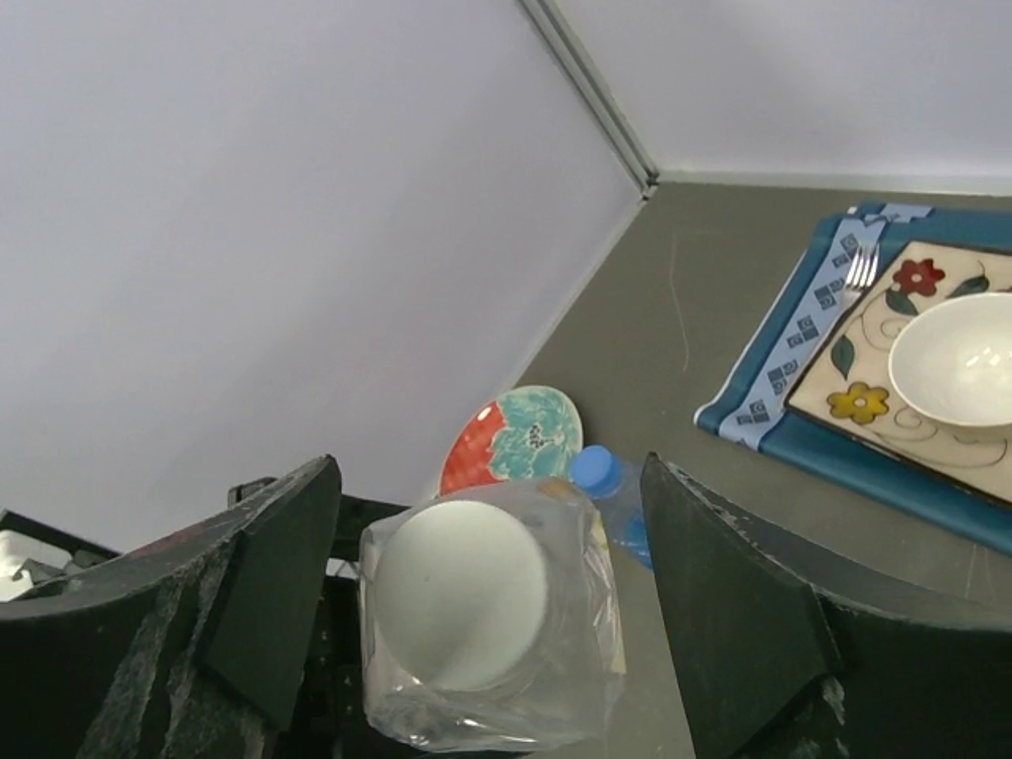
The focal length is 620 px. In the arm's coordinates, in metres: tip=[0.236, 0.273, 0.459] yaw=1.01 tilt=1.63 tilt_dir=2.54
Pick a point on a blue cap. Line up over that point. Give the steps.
Blue cap: pixel (595, 470)
Spot straight below the gripper: (582, 544)
Error right in the picture: about -0.074 m, ignoring height (the point only appears right of the landing spot because of the viewpoint)
Error up in the picture: about 0.164 m
Picture right, in the arm's axes = (cos(yaw), sin(yaw)) = (cos(1.01), sin(1.01)) = (0.532, 0.847)
Picture up, in the arm's axes = (-sin(yaw), cos(yaw)) = (-0.847, 0.532)
Move = error right * picture right + error up * picture up = -0.074 * (0.532, 0.847) + 0.164 * (-0.847, 0.532) = (-0.178, 0.025) m
Target = tip + move = (0.236, 0.273) + (-0.178, 0.025) = (0.058, 0.298) m
Distance to move = sqrt((-0.178)^2 + 0.025^2) = 0.180 m
Lined up before moving (within 0.02 m)? 0.180 >= 0.02, so no
